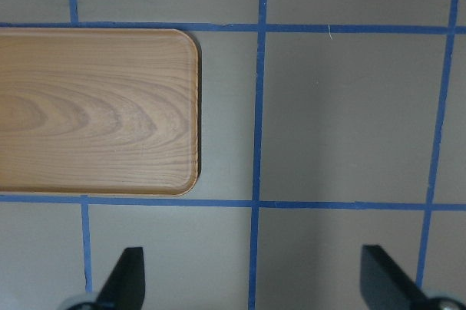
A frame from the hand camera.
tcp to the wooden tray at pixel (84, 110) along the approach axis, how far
About 32.6 cm.
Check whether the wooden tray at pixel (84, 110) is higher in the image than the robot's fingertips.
Yes.
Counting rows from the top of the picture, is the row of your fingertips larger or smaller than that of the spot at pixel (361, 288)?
Smaller.
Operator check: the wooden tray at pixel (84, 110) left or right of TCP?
Left.
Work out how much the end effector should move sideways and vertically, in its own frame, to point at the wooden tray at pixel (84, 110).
Left by 19.8 cm, then up by 4.6 cm.
